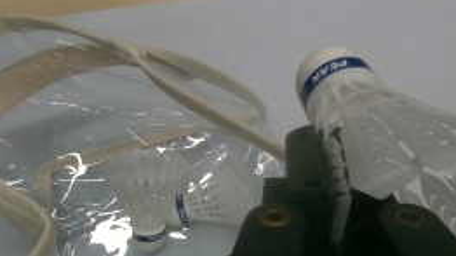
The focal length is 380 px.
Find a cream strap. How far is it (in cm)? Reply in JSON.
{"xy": [0, 195], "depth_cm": 18.5}
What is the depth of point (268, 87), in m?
0.401
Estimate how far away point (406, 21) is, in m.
0.483
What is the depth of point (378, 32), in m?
0.465
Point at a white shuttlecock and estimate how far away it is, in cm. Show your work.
Pixel: (143, 171)
Edge pixels: (125, 207), (182, 182)
Size in the image = sqrt((182 - 125)^2 + (207 - 182)^2) = 62 px
Real size: about 4.9 cm
Distance = focal length * real size / size in the image = 380 * 4.9 / 62 = 30.0 cm
